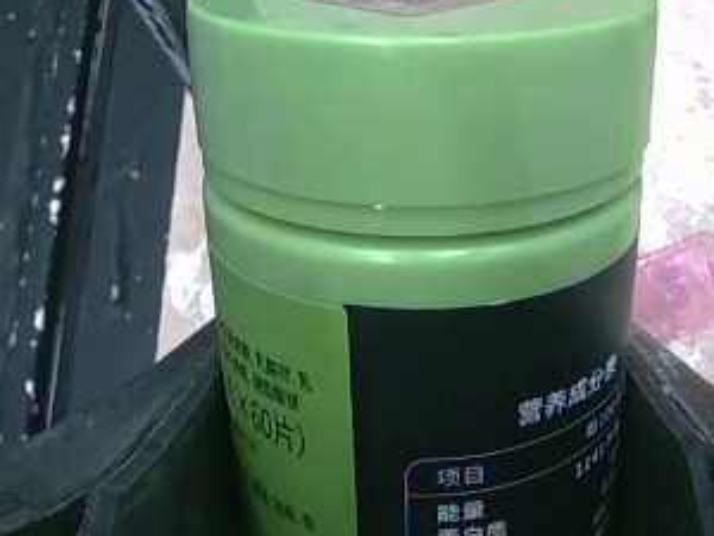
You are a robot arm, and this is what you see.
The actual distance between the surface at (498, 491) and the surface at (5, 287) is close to 28.3cm.
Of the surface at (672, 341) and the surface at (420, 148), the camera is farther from the surface at (672, 341).
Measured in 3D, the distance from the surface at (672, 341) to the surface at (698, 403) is 22.5cm.
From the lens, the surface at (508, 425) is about 9.4cm away.
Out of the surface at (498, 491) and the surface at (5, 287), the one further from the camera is the surface at (5, 287).
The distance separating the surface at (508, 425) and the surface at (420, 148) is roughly 3.1cm.
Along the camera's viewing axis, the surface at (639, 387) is 11.1cm out.
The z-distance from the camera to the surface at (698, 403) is 10.0cm.
